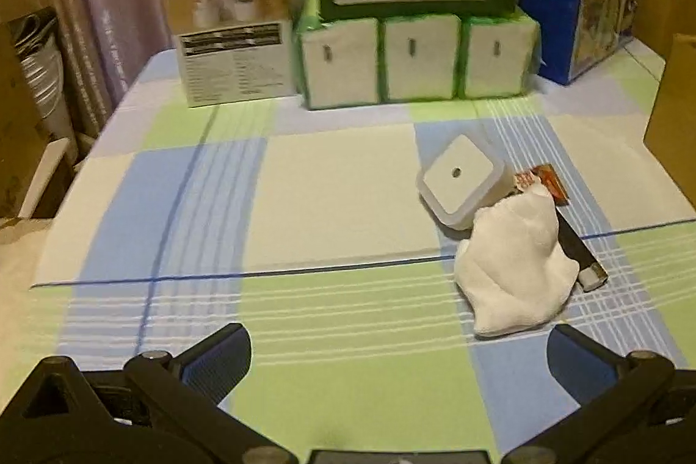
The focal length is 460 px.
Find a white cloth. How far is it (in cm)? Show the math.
Position in the image: (511, 268)
Opposite edges: (489, 207), (537, 324)
Span in pixels = sqrt((537 - 489)^2 + (324 - 207)^2) = 126 px
Real span ≈ 8.3 cm
Depth = focal length * real span / span in pixels = 460 * 8.3 / 126 = 30.3 cm
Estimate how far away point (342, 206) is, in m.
0.369
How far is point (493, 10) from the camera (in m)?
0.431
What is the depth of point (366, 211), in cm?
36.4
